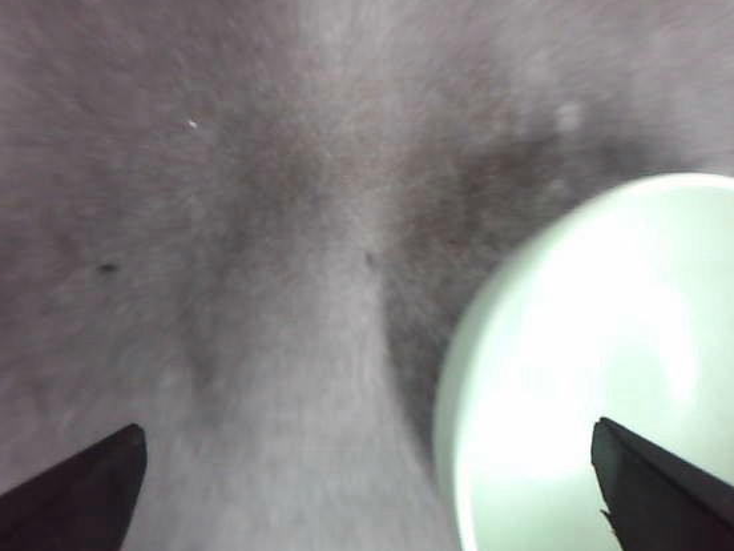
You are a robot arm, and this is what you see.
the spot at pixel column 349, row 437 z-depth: 183 mm
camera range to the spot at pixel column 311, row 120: 184 mm
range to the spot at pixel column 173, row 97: 174 mm
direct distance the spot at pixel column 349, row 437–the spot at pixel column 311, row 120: 97 mm
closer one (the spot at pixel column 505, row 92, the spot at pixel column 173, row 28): the spot at pixel column 173, row 28
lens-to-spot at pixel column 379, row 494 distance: 185 mm
